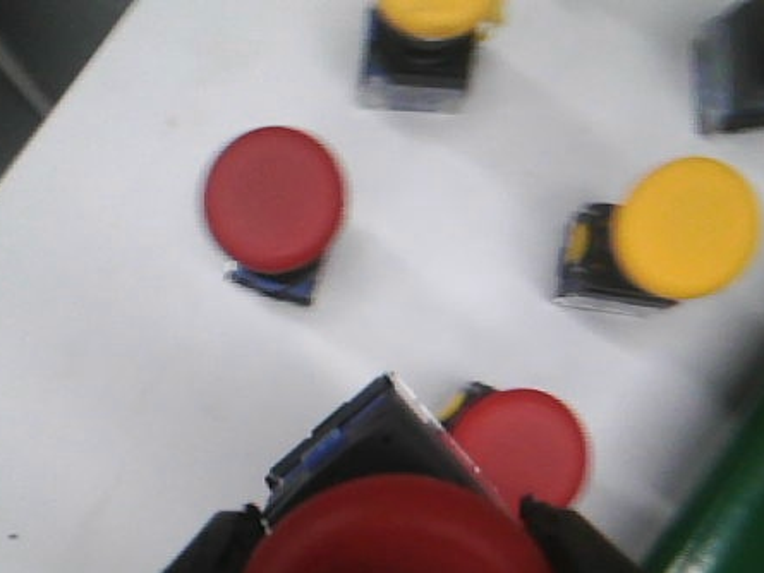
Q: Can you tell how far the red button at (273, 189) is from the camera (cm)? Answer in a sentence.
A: The depth of the red button at (273, 189) is 21.8 centimetres.
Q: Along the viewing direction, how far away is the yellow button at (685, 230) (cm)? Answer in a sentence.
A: Measured from the camera, the yellow button at (685, 230) is 22.2 centimetres away.
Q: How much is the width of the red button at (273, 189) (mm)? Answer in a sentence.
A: In reality, the red button at (273, 189) is 36 millimetres wide.
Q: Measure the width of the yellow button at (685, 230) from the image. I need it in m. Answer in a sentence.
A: The yellow button at (685, 230) has a width of 0.039 metres.
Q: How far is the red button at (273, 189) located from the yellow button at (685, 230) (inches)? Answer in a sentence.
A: The yellow button at (685, 230) lies at a distance from the red button at (273, 189) of about 4.3 inches.
